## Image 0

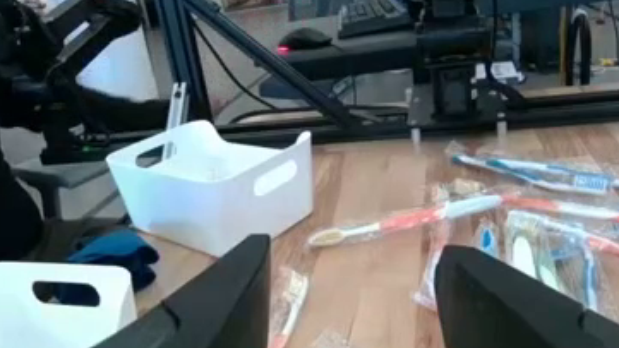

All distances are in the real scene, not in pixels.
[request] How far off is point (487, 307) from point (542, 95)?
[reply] 0.781 metres.
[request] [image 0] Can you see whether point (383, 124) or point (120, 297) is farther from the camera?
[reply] Point (383, 124).
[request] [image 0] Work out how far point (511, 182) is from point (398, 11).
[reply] 0.763 metres.
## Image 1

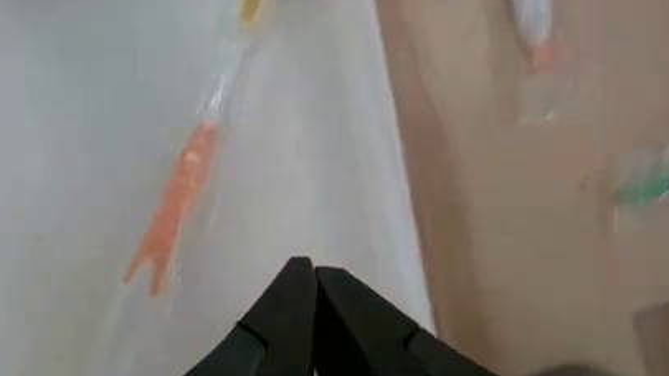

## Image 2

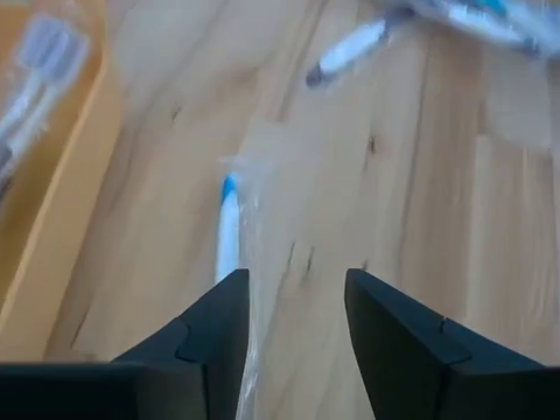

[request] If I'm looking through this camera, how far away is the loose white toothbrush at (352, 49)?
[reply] 0.252 metres.
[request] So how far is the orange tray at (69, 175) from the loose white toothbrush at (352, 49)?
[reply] 0.191 metres.
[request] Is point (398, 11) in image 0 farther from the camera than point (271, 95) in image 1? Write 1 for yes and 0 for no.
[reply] 1
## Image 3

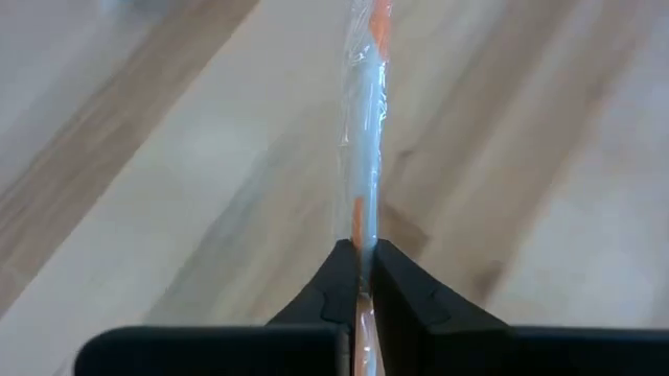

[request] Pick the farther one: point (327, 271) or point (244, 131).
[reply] Point (244, 131).
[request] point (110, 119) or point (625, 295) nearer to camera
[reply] Point (110, 119).
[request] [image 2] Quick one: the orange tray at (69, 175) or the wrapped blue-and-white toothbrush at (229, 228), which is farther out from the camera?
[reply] The wrapped blue-and-white toothbrush.
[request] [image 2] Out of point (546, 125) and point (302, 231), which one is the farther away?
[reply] Point (546, 125).
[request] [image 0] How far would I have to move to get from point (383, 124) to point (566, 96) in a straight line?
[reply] 0.250 metres.
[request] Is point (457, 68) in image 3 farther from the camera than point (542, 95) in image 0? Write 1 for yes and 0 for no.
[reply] 0
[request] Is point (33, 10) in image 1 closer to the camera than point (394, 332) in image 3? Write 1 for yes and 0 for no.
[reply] 0
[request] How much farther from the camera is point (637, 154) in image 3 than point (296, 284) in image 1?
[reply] 0.097 metres.
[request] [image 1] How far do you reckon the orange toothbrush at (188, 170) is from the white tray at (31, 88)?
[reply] 0.066 metres.
